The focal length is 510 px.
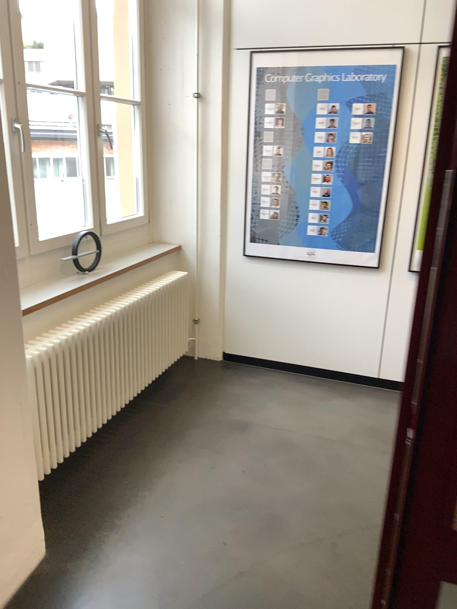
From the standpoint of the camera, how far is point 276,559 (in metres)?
2.04

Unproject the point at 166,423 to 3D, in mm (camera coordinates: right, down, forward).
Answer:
(-358, 739, 2986)

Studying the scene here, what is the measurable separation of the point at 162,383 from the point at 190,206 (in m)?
1.24

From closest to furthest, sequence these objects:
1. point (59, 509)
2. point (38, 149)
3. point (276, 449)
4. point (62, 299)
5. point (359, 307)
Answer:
point (59, 509), point (62, 299), point (276, 449), point (359, 307), point (38, 149)

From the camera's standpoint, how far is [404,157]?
120 inches

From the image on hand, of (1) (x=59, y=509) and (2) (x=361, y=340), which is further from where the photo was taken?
(2) (x=361, y=340)

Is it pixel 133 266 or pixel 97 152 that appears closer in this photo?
pixel 97 152

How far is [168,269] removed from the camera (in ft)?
11.3

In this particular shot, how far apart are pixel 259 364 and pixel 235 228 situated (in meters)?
1.02

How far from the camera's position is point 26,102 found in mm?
3566

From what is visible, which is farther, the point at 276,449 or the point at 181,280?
the point at 181,280

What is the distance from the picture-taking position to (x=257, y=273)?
3.58 m

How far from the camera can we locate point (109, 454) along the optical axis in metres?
2.67

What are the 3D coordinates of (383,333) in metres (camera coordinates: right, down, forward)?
(1.04, 0.24, 3.40)

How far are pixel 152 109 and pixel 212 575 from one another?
112 inches

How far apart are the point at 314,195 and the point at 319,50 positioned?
2.80ft

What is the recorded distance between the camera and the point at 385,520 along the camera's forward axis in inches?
30.6

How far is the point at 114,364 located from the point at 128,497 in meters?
0.71

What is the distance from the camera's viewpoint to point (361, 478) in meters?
2.53

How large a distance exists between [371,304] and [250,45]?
6.00ft

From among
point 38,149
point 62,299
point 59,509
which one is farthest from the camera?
point 38,149

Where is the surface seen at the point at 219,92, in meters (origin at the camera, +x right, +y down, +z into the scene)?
(-0.06, -1.33, 3.31)

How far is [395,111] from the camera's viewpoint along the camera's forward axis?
9.82 feet
